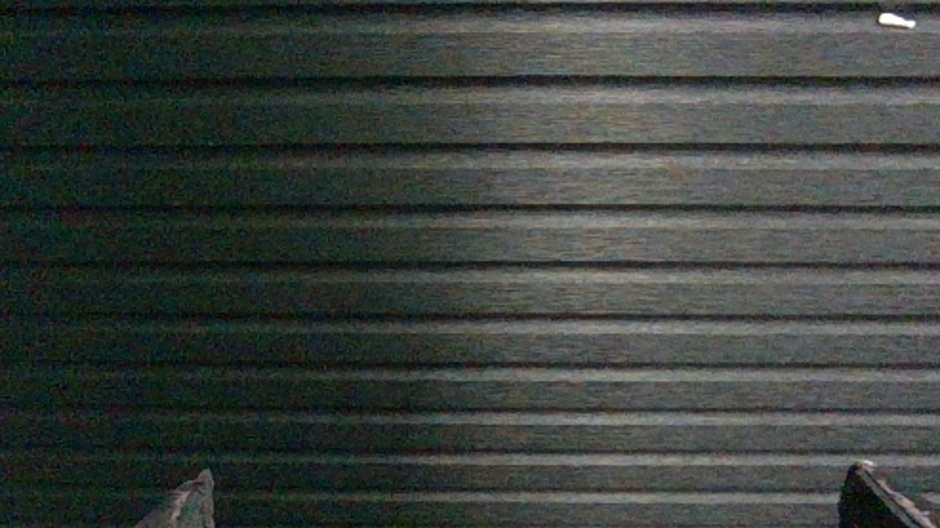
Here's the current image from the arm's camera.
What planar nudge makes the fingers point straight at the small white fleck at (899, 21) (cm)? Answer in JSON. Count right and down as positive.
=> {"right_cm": 12.9, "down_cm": -3.2}
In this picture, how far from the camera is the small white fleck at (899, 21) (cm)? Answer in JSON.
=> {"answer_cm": 24.1}
